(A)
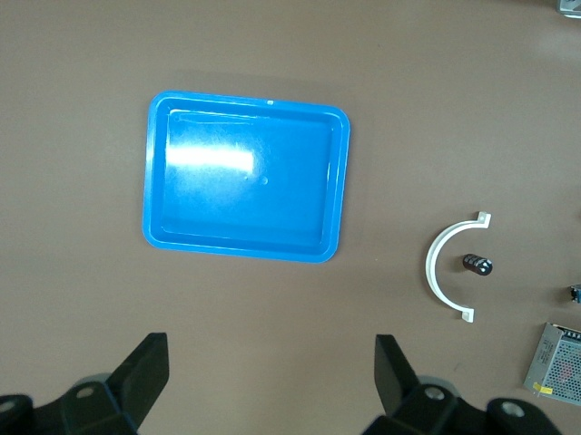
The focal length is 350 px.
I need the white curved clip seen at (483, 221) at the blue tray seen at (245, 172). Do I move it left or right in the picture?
left
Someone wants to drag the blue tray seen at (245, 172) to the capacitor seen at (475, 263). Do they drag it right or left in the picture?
right
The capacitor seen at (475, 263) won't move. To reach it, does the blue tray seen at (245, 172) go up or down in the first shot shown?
down
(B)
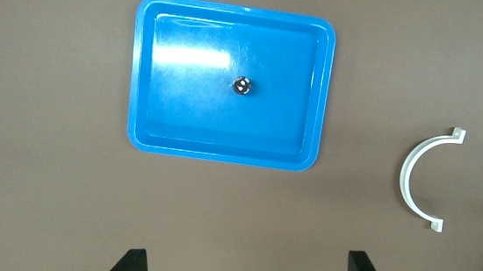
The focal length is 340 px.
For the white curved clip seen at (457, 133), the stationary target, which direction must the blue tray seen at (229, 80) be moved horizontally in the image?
right
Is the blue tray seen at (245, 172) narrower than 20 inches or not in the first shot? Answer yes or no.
yes
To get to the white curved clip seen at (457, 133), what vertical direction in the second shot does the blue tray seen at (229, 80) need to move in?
down
